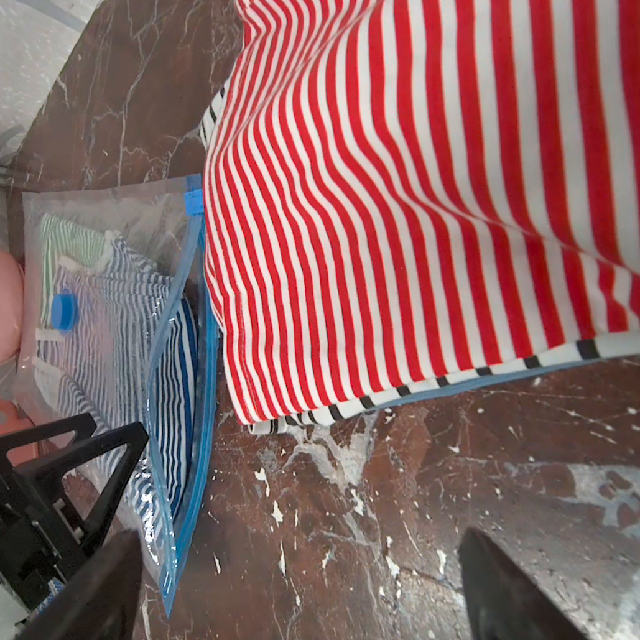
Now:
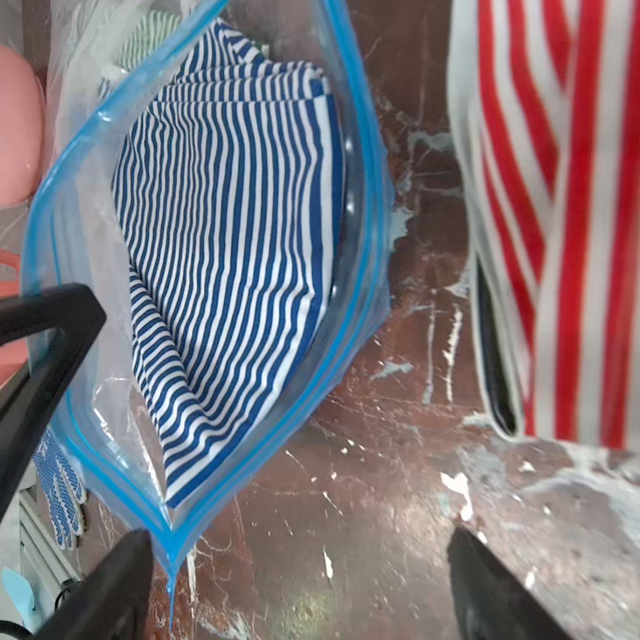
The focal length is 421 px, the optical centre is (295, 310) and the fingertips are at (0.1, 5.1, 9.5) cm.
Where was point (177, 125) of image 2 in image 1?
[105, 305]
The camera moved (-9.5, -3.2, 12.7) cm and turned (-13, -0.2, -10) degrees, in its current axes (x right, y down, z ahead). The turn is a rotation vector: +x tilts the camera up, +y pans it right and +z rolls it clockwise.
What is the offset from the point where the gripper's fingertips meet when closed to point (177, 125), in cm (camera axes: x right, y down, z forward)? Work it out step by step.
In image 1: (105, 305)
Lens distortion: small
With the camera's turn undone = (105, 305) rotated by (13, 0.2, 10) degrees = (112, 173)
Disparity in x = 112 - 177 = -65 px
Pixels from centre = 112 - 295 = -183 px
Depth = (focal length * move right - pixels from centre * move ahead) / disparity = (421 * (-9.5) - (-183) * 12.7) / (-65) = (-3999.5 - (-2324.1)) / (-65) = -1675.4 / (-65) = 25.8 cm
Right of the camera ~ -7.2 cm
Down from the camera ~ -10.5 cm
Offset = (right, down, depth) - fingertips = (-7.2, -10.5, 25.8) - (0.1, 5.1, 9.5) = (-7.3, -15.6, 16.3) cm
Between the fingers? no
